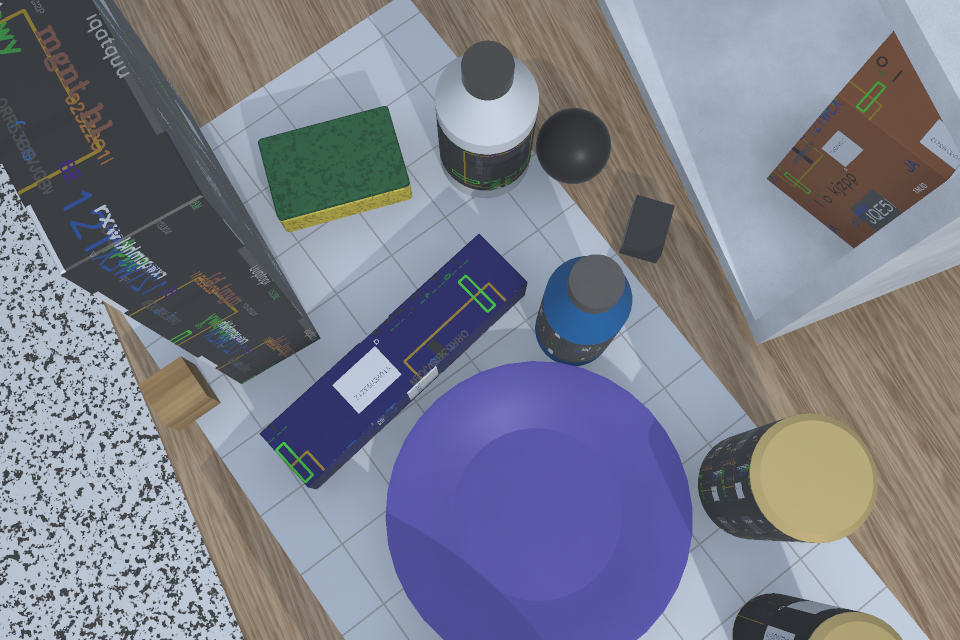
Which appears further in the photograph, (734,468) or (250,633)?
(250,633)

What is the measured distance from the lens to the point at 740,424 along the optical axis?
599 millimetres

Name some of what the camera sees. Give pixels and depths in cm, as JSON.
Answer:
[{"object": "box", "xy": [870, 150], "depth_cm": 51.6}, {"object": "can", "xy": [790, 481], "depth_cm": 47.1}]

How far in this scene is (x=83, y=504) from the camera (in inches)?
47.71

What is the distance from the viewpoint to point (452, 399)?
581 mm

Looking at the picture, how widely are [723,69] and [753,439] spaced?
0.280 metres

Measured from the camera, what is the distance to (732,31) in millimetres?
645

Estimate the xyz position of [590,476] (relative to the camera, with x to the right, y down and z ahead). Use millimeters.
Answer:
(70, 100, 587)

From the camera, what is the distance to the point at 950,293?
0.619 m

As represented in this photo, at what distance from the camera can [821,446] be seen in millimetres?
475

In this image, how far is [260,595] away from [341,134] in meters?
0.300

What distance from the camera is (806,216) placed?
24.24 inches

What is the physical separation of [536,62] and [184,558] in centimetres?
84.8

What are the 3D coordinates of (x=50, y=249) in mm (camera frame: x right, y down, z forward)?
(-158, -26, 340)

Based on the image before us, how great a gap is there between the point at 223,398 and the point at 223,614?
687mm

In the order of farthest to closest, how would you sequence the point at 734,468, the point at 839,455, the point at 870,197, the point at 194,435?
the point at 194,435
the point at 870,197
the point at 734,468
the point at 839,455

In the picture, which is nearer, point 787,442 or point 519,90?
point 787,442

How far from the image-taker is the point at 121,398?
124.3 cm
